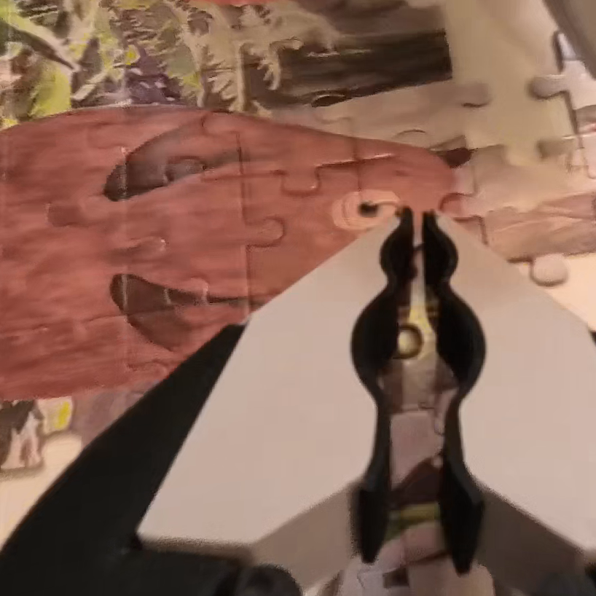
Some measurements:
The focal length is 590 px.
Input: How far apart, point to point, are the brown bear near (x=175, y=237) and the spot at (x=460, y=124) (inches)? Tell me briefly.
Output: Around 3.3 in, point to point.
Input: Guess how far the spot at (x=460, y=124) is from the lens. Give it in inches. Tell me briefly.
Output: Maybe 6.2 in.
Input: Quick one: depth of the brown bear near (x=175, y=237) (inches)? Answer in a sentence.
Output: Its depth is about 6.5 in.
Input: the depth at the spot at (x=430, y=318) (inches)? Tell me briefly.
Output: Maybe 5.8 in.
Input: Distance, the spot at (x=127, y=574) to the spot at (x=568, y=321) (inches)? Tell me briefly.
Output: About 2.7 in.
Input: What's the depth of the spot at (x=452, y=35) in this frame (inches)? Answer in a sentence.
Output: The camera is 6.5 in from the spot at (x=452, y=35).
